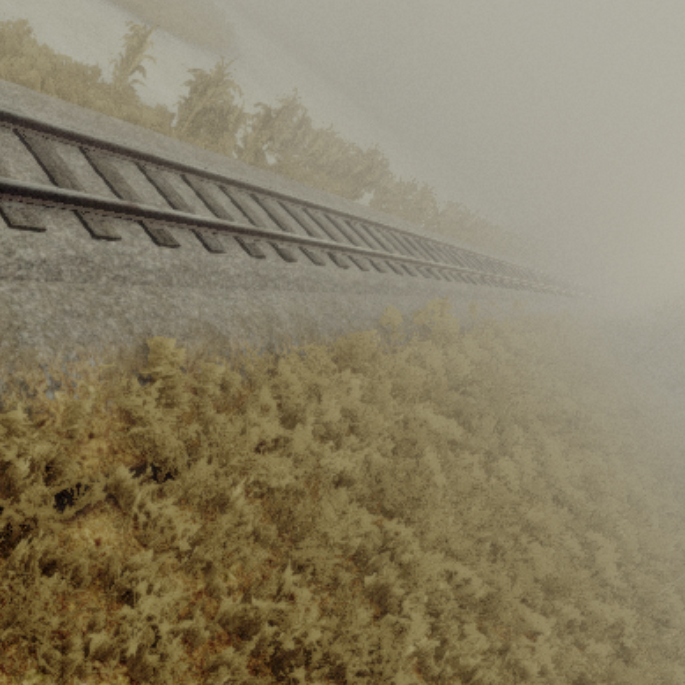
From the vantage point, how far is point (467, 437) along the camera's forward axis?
1010 cm

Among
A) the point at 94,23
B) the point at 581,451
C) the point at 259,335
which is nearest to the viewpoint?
the point at 259,335

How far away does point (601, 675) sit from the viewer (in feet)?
23.8

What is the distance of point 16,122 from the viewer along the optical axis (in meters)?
6.43

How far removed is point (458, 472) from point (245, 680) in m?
5.60

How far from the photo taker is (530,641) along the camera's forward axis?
6.97m

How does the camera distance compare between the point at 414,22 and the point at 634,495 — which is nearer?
the point at 634,495

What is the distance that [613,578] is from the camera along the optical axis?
9.42 meters

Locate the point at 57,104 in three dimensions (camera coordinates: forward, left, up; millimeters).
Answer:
(8342, 4457, 3708)

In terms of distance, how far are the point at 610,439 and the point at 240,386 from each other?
13205 millimetres

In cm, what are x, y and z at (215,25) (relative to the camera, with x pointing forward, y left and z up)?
(2973, 684, 1671)

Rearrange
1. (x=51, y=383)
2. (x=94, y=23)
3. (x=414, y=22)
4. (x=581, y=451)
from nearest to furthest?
(x=51, y=383)
(x=581, y=451)
(x=94, y=23)
(x=414, y=22)

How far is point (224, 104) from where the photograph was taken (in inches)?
538

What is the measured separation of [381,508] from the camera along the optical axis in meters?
7.08

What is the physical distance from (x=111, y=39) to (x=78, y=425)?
53.3ft

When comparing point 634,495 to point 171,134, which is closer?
point 171,134

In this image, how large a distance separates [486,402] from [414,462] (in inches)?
188

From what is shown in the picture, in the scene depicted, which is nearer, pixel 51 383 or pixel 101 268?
pixel 51 383

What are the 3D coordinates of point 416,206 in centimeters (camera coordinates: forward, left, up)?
(2381, -280, 545)

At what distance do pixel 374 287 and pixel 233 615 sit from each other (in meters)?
8.62

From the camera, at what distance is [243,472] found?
19.5ft

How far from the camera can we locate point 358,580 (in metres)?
5.97
